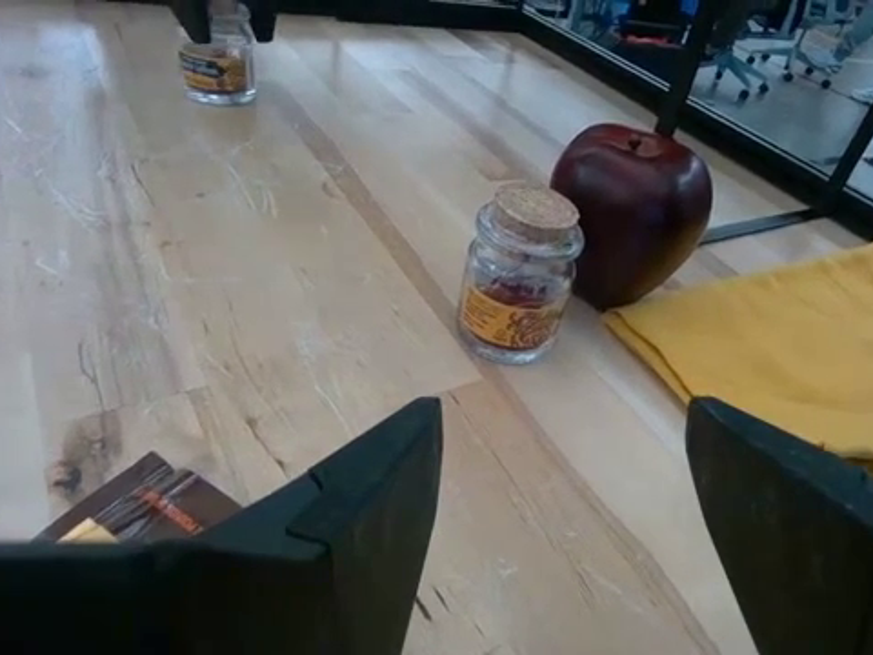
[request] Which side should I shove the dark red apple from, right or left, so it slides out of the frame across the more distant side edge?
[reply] right
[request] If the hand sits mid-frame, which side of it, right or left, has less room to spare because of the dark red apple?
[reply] right
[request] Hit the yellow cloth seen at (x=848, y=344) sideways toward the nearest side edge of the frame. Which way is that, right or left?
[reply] right
